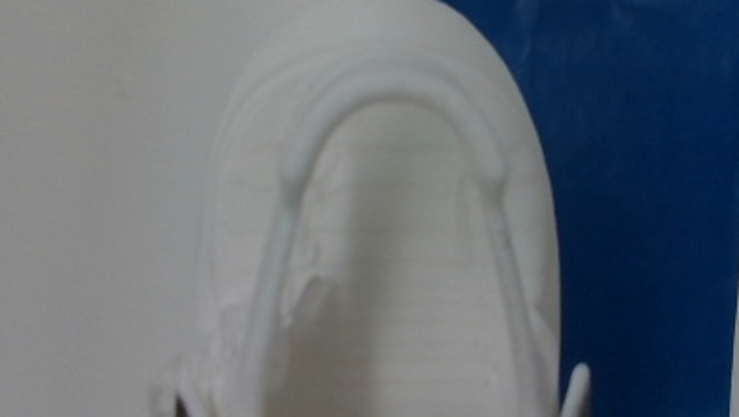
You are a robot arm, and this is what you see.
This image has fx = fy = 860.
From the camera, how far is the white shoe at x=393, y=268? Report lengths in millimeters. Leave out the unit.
236
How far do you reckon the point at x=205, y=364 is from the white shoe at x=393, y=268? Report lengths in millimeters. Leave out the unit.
57
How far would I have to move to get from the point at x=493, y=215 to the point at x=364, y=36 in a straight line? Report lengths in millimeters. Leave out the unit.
60
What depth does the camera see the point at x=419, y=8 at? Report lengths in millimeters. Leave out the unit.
231
